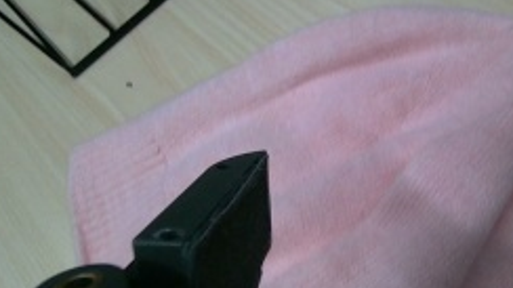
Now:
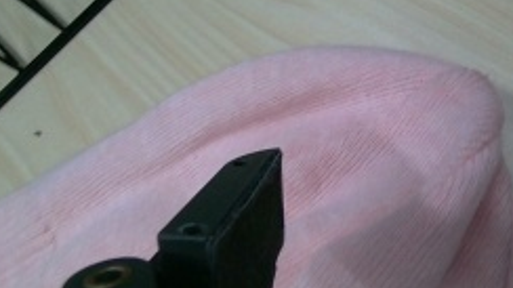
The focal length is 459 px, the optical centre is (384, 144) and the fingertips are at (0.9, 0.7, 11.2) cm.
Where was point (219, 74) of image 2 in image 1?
[318, 25]
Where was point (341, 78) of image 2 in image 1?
[427, 28]
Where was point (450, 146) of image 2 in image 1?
out of view
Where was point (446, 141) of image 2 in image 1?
out of view
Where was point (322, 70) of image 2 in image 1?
[410, 22]
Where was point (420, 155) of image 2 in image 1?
[496, 87]
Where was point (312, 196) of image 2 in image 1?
[399, 123]
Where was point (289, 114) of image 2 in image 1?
[377, 59]
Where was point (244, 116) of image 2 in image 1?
[341, 59]
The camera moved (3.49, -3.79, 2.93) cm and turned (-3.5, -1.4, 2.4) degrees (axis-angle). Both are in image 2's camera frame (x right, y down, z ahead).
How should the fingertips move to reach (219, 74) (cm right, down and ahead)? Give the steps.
Match in image 1: (318, 25)
Lens distortion: small
Corrected for the turn = (318, 25) rotated by (3.5, 1.4, -2.4) degrees = (323, -2)
Parallax in x = 323 − 219 = 104 px
Pixels from centre = 323 − 384 = -61 px
Depth = (focal length × move right − pixels from centre × move ahead) ÷ parallax = (459 × 3.49 − (-61) × 2.93) ÷ 104 = (1601.91 − (-178.73)) ÷ 104 = 1780.64 ÷ 104 = 17.1 cm
Right of the camera = (x − centre x) × depth ÷ focal length = (219 − 384) × 17.1 ÷ 459 = -6.1 cm
Down from the camera = (y − centre y) × depth ÷ focal length = (74 − 144) × 17.1 ÷ 459 = -2.6 cm
Offset = (right, down, depth) − fingertips = (-6.1, -2.6, 17.1) − (0.9, 0.7, 11.2) = (-7.0, -3.3, 5.9) cm
Between the fingers? no
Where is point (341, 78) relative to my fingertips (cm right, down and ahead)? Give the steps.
Match in image 1: (427, 28)
Lens distortion: small
Corrected for the turn = (427, 28) rotated by (3.5, 1.4, -2.4) degrees = (434, -5)
Parallax in x = 434 − 341 = 93 px
Pixels from centre = 434 − 384 = 50 px
Depth = (focal length × move right − pixels from centre × move ahead) ÷ parallax = (459 × 3.49 − 50 × 2.93) ÷ 93 = (1601.91 − 146.5) ÷ 93 = 1455.41 ÷ 93 = 15.6 cm
Right of the camera = (x − centre x) × depth ÷ focal length = (341 − 384) × 15.6 ÷ 459 = -1.5 cm
Down from the camera = (y − centre y) × depth ÷ focal length = (78 − 144) × 15.6 ÷ 459 = -2.2 cm
Offset = (right, down, depth) − fingertips = (-1.5, -2.2, 15.6) − (0.9, 0.7, 11.2) = (-2.4, -2.9, 4.4) cm
Between the fingers? no
